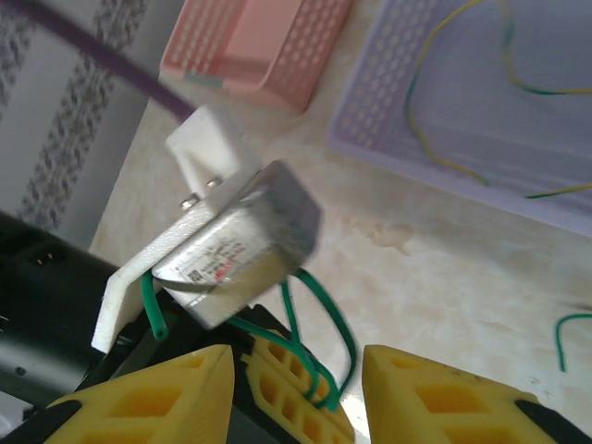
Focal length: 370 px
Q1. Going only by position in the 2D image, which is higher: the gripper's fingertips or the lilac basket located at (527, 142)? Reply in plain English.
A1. In the 2D image, the lilac basket located at (527, 142) appears higher than the gripper's fingertips.

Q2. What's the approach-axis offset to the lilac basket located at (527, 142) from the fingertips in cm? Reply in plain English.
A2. Roughly 22.6 cm.

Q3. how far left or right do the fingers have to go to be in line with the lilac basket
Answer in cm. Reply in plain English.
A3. 19.0 cm to the right, more or less.

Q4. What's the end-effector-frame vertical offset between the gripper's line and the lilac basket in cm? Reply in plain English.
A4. Offset is 0.5 cm up.

